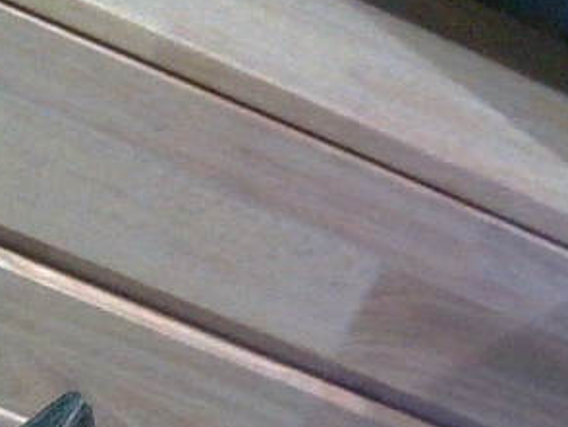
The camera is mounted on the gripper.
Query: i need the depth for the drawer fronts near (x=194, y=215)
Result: Looking through the camera, the drawer fronts near (x=194, y=215) is about 418mm away.
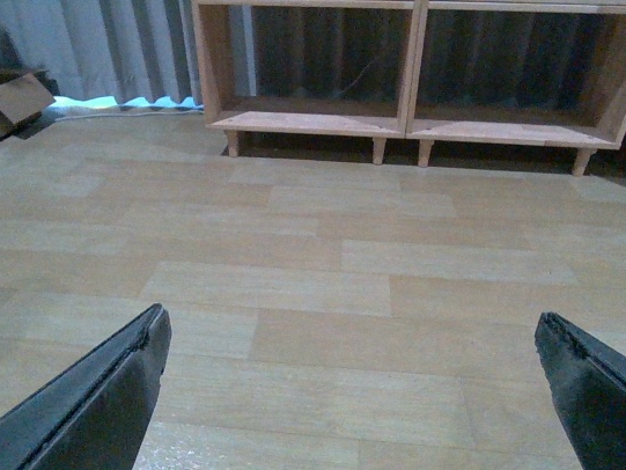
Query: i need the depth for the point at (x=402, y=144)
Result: Looking through the camera, the point at (x=402, y=144) is about 1539mm away.
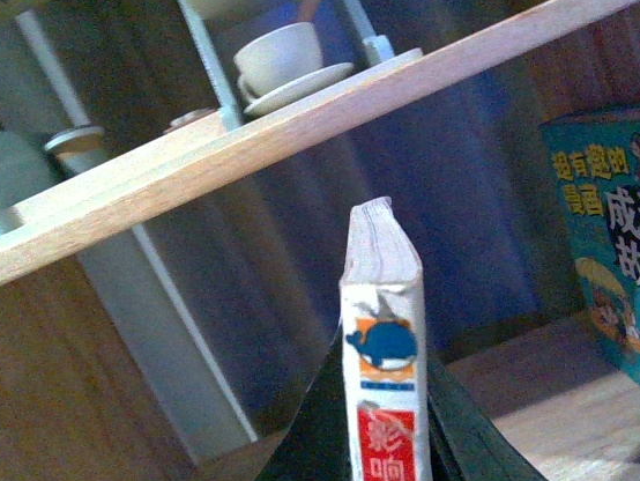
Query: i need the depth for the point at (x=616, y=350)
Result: Looking through the camera, the point at (x=616, y=350) is about 433mm away.
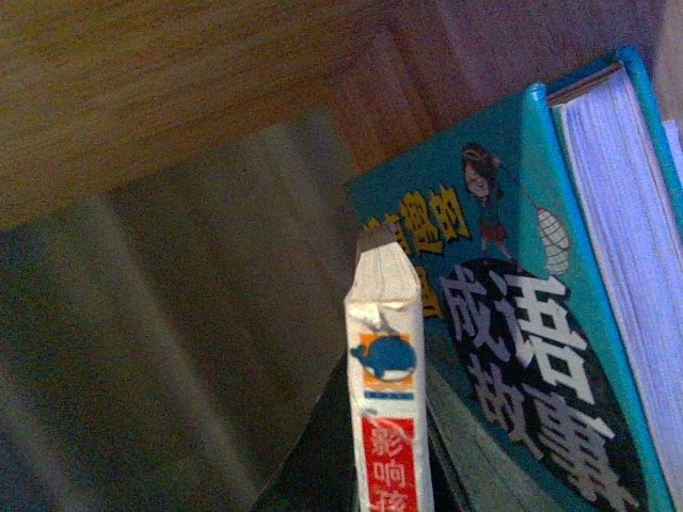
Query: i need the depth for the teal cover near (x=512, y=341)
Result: Looking through the camera, the teal cover near (x=512, y=341) is about 149mm away.
